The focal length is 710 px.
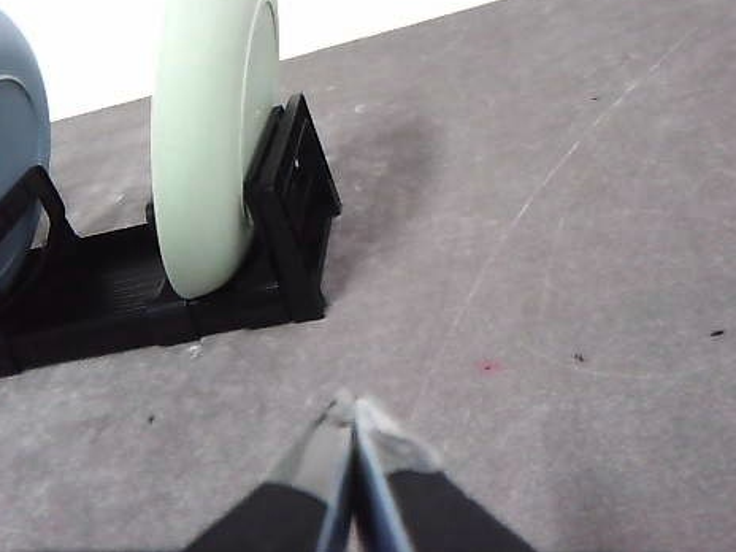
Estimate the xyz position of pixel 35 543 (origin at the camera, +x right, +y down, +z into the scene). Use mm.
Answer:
(-135, 108, 288)

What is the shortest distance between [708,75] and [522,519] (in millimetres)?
344

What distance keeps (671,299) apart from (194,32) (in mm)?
223

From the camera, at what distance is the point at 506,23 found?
2.122 ft

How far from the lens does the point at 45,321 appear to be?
0.425m

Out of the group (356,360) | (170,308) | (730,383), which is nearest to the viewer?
(730,383)

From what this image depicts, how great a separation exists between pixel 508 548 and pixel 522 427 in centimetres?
19.8

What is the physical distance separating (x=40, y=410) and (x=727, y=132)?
39.5cm

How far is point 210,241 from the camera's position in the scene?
31.4 centimetres

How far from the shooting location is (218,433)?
315 millimetres

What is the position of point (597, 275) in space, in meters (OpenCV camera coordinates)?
(0.106, 0.000, 0.332)

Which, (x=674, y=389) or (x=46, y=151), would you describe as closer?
(x=674, y=389)

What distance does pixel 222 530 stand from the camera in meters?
0.084

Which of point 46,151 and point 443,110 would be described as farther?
point 443,110

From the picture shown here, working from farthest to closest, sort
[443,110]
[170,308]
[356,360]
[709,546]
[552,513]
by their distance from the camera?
[443,110]
[170,308]
[356,360]
[552,513]
[709,546]

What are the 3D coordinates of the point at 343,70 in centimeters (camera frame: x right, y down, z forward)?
(-2.3, -19.2, 66.9)

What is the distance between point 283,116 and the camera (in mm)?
392

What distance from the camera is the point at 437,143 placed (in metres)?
0.492

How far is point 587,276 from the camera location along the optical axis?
334 mm

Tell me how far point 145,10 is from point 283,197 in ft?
1.656

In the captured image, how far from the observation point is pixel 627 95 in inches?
18.44

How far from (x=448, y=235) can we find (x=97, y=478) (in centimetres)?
21.3

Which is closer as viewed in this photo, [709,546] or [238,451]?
[709,546]
